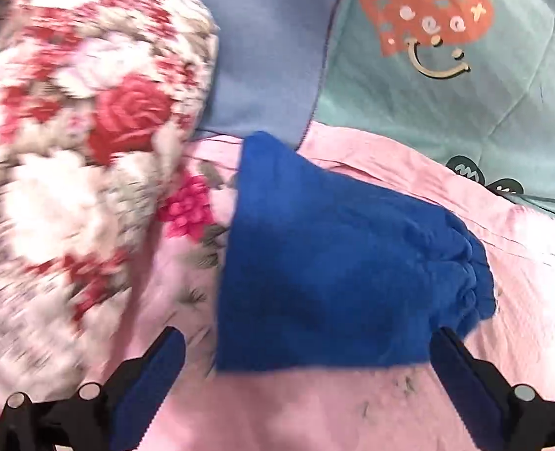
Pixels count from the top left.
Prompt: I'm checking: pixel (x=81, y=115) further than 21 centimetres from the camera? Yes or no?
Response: No.

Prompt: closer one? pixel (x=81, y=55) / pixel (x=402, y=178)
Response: Pixel (x=81, y=55).

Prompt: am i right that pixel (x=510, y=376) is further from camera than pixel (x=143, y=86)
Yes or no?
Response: Yes.

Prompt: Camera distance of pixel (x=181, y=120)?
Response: 20.7 centimetres.

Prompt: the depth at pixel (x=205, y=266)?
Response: 22.5 centimetres.

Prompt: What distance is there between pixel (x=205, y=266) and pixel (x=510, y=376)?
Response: 30.8 centimetres.

